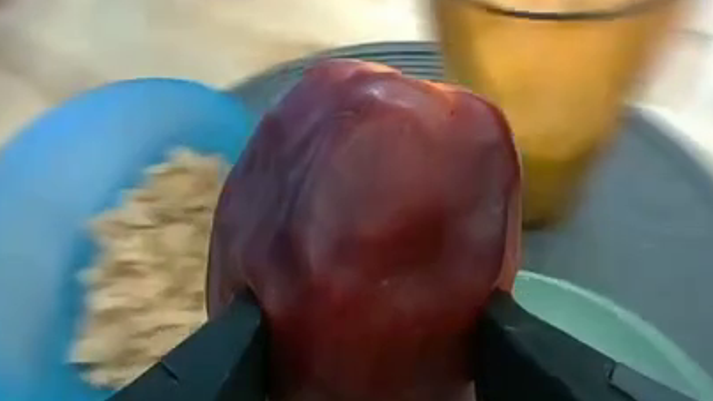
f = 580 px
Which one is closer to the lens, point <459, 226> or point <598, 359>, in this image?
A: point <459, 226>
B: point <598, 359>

B

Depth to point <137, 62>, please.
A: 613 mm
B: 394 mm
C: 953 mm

B

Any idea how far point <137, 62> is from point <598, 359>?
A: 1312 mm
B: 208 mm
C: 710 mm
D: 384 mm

D

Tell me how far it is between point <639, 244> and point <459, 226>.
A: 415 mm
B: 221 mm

B

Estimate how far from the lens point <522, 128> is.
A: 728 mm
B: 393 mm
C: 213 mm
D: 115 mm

C

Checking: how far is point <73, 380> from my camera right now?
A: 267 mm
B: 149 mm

A

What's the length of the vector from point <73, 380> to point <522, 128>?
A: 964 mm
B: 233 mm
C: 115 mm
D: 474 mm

B

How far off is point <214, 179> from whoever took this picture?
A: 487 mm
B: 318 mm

B

